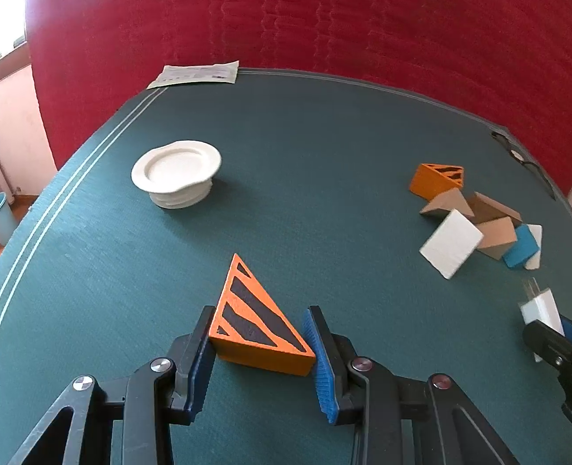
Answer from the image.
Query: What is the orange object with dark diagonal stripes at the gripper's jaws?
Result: It is a triangular block, shaped like a wedge or prism.
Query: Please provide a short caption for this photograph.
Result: Robot gripper at a block-strewn table
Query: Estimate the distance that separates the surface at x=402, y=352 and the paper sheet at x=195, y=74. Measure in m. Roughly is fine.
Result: That's roughly 0.47 meters.
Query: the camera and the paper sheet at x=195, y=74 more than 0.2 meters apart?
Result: yes
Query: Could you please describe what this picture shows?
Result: The picture shows a black gripper around a striped orange triangular block above a dark teal table, with a round white object, a piece of paper and a cluster of assorted blocks further back, and a red covering behind the table.
